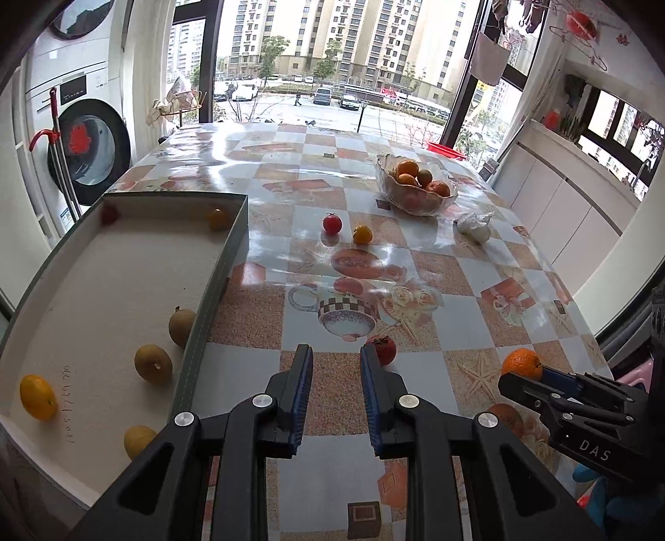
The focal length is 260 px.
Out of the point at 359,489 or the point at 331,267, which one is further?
the point at 331,267

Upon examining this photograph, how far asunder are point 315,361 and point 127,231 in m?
0.256

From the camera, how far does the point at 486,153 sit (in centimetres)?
173.0

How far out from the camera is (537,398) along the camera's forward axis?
0.109m

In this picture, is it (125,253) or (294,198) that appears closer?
(125,253)

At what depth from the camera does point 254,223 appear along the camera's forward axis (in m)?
0.271

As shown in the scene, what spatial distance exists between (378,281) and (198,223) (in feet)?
0.656

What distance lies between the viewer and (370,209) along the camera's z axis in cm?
33.2

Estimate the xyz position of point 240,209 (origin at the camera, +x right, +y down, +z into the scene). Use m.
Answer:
(-0.085, -0.057, 0.226)

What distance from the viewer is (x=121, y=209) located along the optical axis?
237mm

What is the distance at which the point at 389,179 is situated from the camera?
0.318 meters

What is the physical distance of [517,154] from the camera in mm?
1409

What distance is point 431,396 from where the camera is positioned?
16.6 cm

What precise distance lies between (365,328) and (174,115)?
5.412 feet

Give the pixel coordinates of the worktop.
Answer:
[418,257]

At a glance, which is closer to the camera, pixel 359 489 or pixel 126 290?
pixel 359 489

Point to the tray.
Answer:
(124, 266)

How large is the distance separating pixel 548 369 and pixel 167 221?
39.5 centimetres

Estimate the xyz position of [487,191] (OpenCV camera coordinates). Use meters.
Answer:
(0.355, -0.188, 0.501)
